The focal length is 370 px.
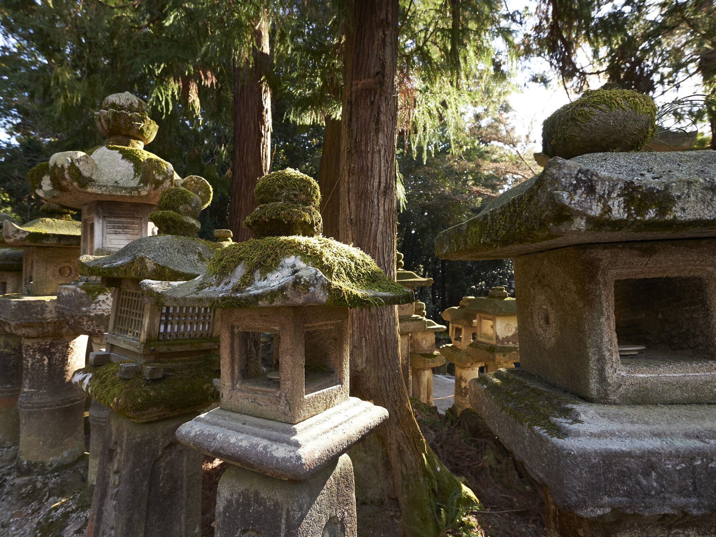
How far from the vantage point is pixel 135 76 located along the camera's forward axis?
19.4ft

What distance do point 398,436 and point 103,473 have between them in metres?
2.34

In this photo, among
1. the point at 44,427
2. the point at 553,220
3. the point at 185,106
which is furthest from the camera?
the point at 185,106

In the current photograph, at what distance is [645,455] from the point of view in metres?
1.29

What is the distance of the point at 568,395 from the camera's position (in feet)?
5.02

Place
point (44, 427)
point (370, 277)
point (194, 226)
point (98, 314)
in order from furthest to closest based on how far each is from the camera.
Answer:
point (44, 427) > point (98, 314) > point (194, 226) > point (370, 277)

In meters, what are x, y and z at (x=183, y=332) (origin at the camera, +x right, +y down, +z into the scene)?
(-1.41, 0.51, 2.90)

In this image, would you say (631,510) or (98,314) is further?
(98,314)

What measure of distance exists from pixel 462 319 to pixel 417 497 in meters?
4.52

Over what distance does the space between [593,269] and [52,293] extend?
6626mm

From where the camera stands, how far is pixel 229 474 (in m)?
1.83

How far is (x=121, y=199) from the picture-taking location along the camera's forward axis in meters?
3.69

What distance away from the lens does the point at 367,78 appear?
338cm

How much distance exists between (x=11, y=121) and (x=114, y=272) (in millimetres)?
12690

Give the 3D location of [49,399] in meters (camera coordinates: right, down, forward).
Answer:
(-4.30, 1.82, 4.94)

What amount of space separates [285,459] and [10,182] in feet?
44.7

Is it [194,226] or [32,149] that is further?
[32,149]

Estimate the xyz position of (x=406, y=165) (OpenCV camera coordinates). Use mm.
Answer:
(1721, -3687, 13311)

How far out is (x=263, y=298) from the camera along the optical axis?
144 cm

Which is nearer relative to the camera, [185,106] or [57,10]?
[57,10]

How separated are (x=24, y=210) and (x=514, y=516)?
43.8 feet

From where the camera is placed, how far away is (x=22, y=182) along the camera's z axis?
999cm

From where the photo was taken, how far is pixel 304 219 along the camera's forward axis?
188 cm
